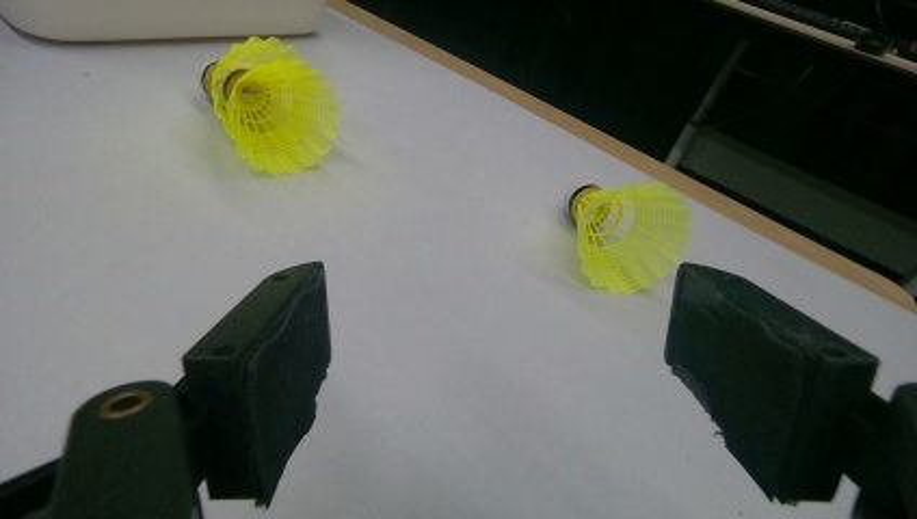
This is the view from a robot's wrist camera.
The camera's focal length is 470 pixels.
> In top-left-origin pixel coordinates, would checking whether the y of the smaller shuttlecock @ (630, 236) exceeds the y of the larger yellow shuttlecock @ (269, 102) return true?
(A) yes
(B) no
A
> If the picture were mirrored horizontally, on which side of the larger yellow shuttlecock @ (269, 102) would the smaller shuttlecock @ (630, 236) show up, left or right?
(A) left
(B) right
A
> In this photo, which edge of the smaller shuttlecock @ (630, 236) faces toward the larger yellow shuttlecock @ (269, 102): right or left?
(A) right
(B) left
B
